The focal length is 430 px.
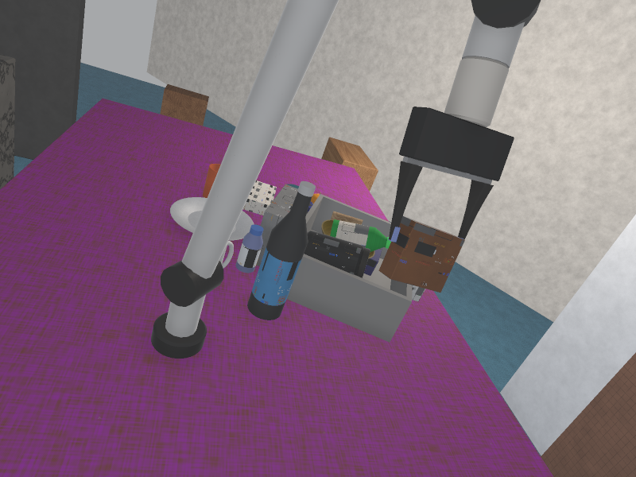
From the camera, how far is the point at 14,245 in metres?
0.834

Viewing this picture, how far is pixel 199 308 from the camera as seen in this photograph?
0.714 metres

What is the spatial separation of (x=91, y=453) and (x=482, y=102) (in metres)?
0.643

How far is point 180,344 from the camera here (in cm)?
71.3

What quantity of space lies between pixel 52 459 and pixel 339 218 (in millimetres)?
854

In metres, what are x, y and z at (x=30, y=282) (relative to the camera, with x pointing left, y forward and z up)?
(0.517, 0.765, -0.079)

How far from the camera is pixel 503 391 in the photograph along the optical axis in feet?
7.078

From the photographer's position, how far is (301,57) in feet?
1.648

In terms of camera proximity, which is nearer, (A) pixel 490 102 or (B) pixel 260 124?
(A) pixel 490 102

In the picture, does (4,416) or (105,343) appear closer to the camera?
(4,416)

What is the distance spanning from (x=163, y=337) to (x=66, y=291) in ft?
0.725

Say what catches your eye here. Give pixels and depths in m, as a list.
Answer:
- box [421, 255]: 0.513 m
- bottle [359, 234]: 1.067 m
- jar [338, 253]: 0.928 m

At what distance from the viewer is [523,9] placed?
43.1cm

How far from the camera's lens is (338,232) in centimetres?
107.3

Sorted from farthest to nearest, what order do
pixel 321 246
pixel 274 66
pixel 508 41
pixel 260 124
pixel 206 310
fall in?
pixel 321 246
pixel 206 310
pixel 260 124
pixel 274 66
pixel 508 41

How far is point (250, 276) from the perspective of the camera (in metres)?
1.010

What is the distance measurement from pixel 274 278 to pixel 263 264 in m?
0.037

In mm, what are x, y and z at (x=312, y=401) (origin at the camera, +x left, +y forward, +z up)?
(10, 747, -287)
